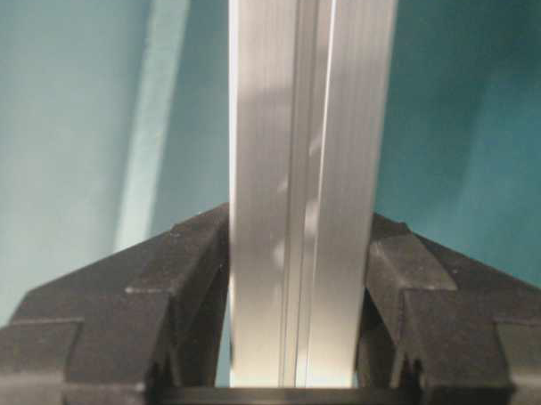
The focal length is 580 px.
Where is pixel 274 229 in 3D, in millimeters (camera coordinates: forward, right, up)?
(116, 1, -5)

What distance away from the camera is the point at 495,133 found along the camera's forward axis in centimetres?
24.0

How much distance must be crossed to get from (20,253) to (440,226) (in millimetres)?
192

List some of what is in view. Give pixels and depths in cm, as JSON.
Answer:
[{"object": "rail", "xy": [310, 166], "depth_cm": 11.2}]

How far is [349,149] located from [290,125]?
1.2 cm

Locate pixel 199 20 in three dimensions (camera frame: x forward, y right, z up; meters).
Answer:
(0.219, -0.027, 0.069)

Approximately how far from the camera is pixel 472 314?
8.2cm

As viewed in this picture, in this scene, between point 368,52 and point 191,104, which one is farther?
point 191,104

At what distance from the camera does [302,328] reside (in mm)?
125

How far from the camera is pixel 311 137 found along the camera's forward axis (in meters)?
0.11

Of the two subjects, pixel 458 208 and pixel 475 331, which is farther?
pixel 458 208

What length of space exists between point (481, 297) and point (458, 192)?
17.2 cm

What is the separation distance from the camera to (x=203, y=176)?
24.9 centimetres

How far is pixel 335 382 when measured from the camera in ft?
0.42

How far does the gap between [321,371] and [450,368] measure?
0.06m

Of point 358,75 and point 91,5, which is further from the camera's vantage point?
point 91,5

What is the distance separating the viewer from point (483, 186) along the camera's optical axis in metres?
0.25

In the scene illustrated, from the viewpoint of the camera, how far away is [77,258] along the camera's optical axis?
0.879 ft
